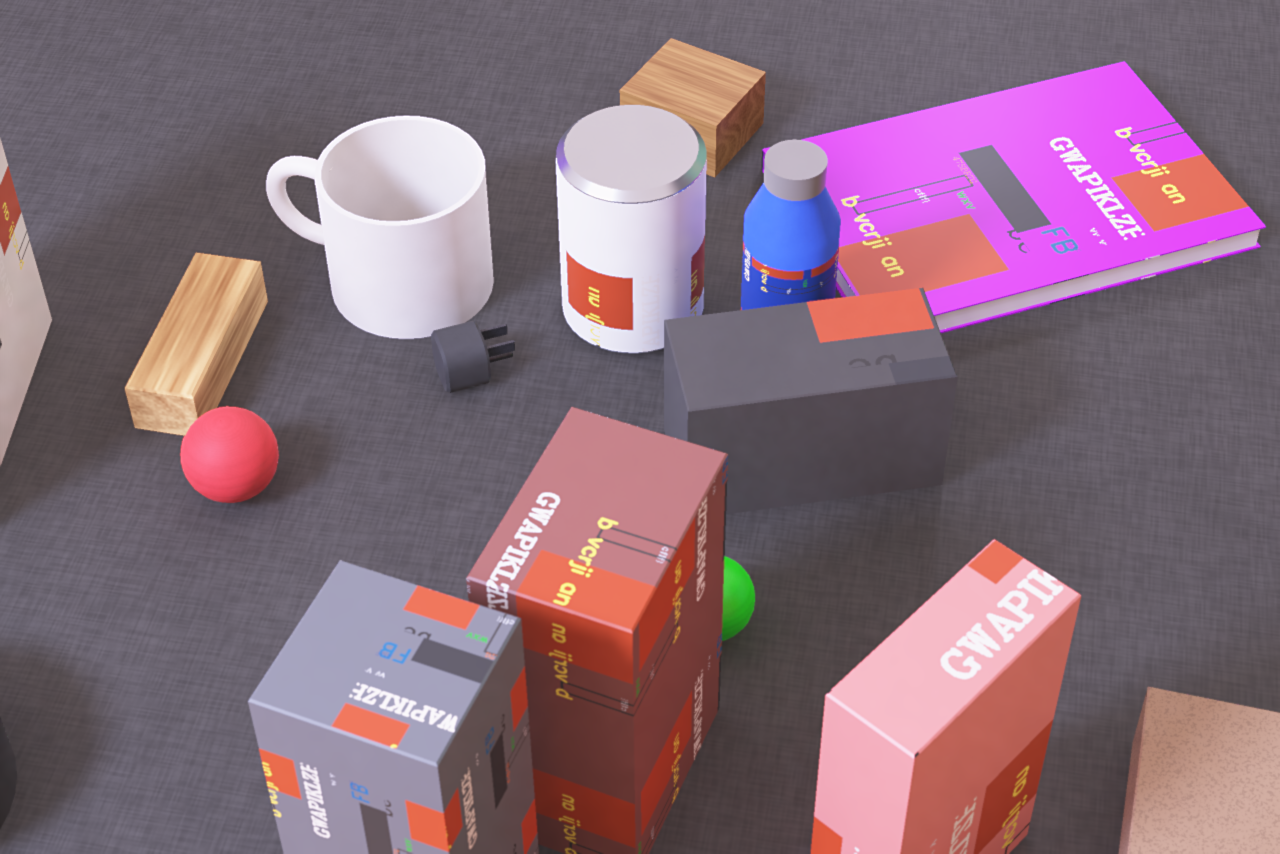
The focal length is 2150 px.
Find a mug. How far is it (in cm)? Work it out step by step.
Location: (398, 257)
Endpoints: (354, 127), (441, 327)
Size in the image = √((441 − 354)² + (327 − 127)²) = 218 px
Physical size ≈ 11.3 cm
Distance = focal length × physical size / size in the image = 2150 × 11.3 / 218 = 111.4 cm
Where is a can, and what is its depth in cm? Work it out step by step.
Location: (631, 225)
Endpoints: (631, 105), (631, 353)
Size in the image = 353 − 105 = 248 px
Physical size ≈ 12.6 cm
Distance = focal length × physical size / size in the image = 2150 × 12.6 / 248 = 109.2 cm
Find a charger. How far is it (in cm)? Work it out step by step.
Location: (467, 354)
Endpoints: (435, 363), (514, 343)
Size in the image = √((514 − 435)² + (363 − 343)²) = 81 px
Physical size ≈ 4.2 cm
Distance = focal length × physical size / size in the image = 2150 × 4.2 / 81 = 111.5 cm
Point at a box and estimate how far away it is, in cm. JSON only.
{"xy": [613, 624], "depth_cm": 77.7}
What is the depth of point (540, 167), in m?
1.215
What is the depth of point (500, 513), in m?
1.037
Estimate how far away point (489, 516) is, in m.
1.036
